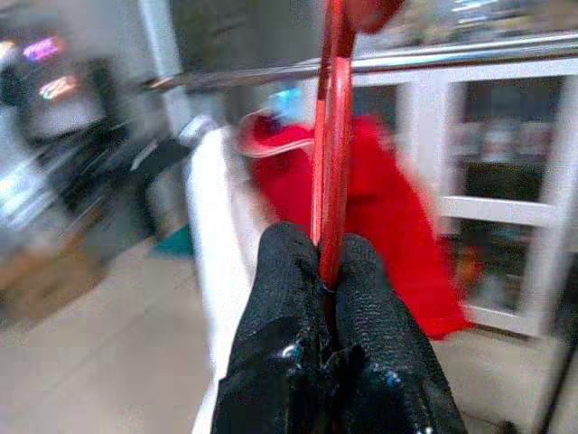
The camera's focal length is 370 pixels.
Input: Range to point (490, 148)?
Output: 0.947m from the camera.
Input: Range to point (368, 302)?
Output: 0.065m from the camera.
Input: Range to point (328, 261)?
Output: 0.074m from the camera.
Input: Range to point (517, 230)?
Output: 1.003m from the camera.
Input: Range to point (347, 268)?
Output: 0.075m from the camera.
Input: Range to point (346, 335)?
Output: 0.062m from the camera.
